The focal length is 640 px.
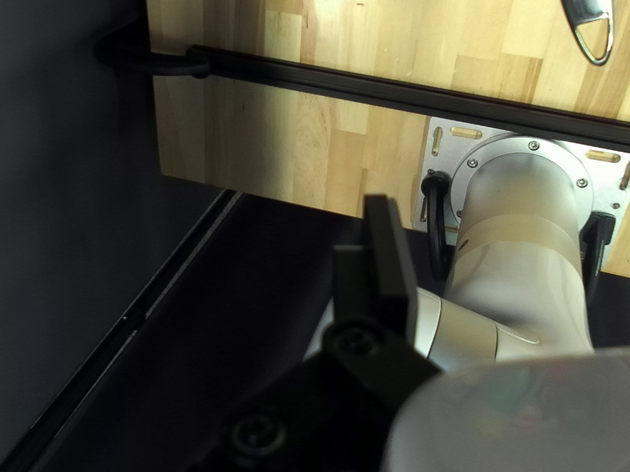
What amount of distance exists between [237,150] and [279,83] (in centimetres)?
10.0

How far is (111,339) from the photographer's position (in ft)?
2.756

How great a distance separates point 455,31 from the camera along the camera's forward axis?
529mm

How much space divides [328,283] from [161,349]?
0.267m

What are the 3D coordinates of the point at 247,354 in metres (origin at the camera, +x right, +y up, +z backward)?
(-0.092, -0.161, -0.871)

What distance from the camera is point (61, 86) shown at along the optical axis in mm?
626

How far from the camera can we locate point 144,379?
828 millimetres

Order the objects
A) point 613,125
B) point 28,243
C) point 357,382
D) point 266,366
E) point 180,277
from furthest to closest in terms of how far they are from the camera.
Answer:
point 180,277
point 266,366
point 28,243
point 613,125
point 357,382

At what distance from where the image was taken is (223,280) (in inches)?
38.39

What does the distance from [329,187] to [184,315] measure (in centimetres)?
37.1

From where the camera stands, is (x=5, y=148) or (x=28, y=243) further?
(x=28, y=243)

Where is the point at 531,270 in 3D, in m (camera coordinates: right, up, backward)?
(0.140, -0.022, -0.411)

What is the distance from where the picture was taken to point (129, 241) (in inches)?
32.77

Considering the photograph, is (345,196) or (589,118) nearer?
(589,118)

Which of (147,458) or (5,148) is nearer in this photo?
(5,148)

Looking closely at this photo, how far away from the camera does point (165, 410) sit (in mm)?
795

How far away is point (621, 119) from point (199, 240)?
677 mm

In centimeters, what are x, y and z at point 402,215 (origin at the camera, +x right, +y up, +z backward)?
(8.9, 2.1, -64.5)

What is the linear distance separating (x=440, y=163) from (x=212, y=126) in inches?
9.26

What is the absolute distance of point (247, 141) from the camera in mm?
651

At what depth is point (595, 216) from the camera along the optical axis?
58.0cm

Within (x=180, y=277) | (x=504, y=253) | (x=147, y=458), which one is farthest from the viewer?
(x=180, y=277)

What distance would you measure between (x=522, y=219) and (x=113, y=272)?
0.541 meters
